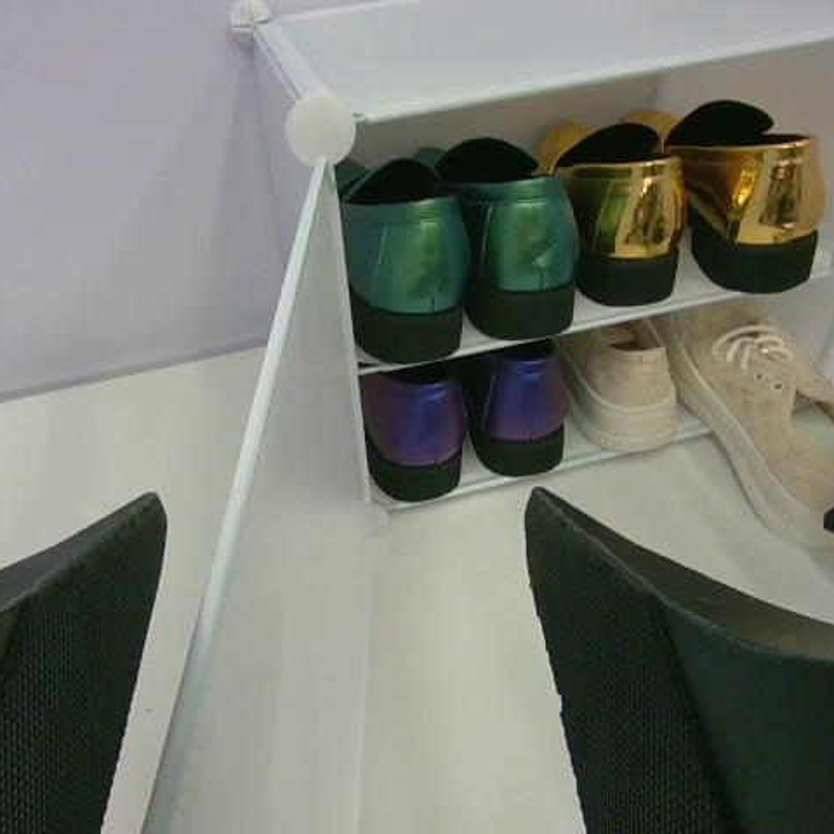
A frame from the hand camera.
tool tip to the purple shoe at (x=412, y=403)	36 cm
